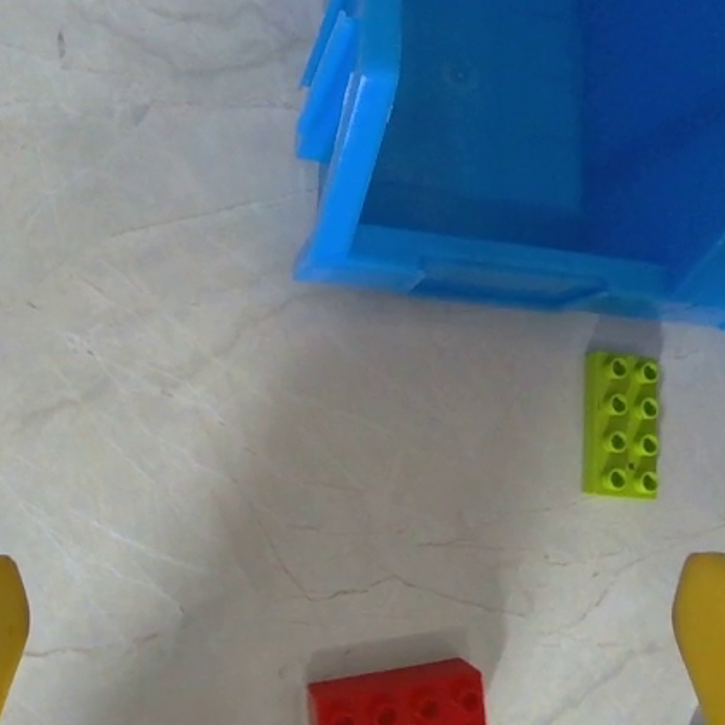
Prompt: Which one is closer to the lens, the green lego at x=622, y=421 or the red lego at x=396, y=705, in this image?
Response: Pretty sure it's the red lego.

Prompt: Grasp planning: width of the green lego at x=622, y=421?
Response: Somewhere near 1.3 in.

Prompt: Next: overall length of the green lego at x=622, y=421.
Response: Looks like 2.4 in.

